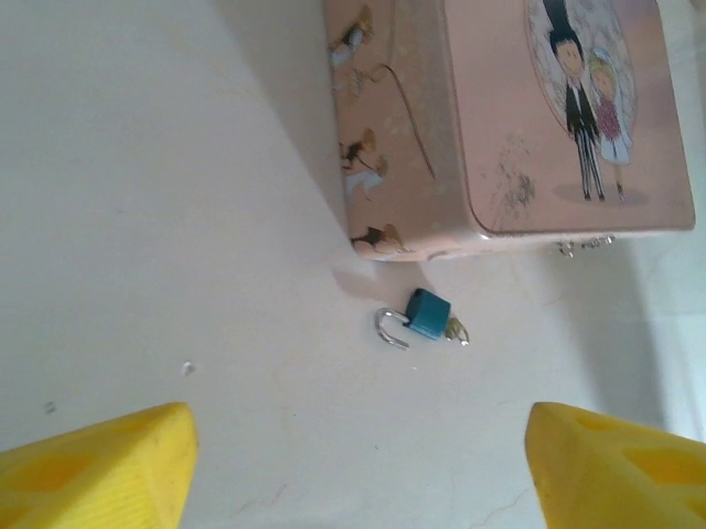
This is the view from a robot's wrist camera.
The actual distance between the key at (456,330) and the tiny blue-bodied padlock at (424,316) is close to 1.6 in.
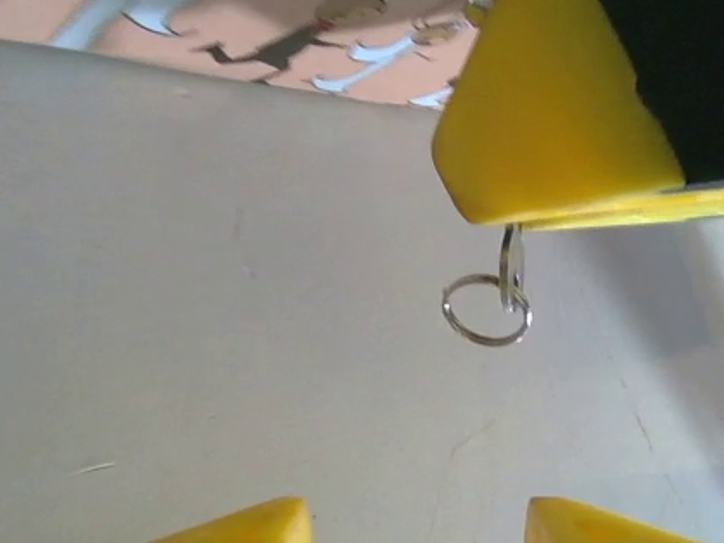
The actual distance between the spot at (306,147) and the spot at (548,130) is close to 2.9 in.
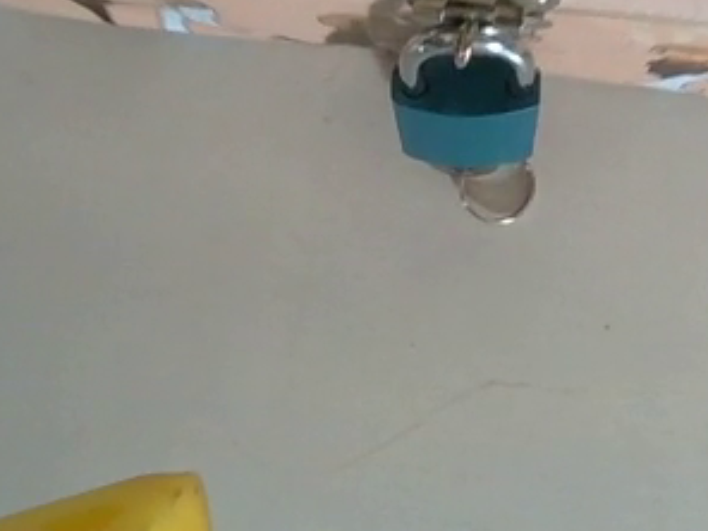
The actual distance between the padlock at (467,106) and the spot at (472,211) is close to 1.7 in.
